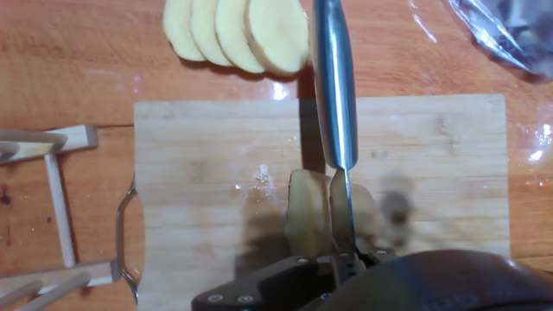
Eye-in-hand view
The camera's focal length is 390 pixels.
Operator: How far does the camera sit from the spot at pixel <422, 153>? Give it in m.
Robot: approximately 0.350m
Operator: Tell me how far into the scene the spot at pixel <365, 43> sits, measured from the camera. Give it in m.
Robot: approximately 0.368m
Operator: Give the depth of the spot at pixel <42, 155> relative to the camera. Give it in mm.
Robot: approximately 344mm
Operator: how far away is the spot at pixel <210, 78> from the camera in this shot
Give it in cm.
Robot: approximately 36.5cm
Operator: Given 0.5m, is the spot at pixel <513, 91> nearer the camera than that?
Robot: yes
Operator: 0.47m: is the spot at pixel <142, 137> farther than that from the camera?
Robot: no
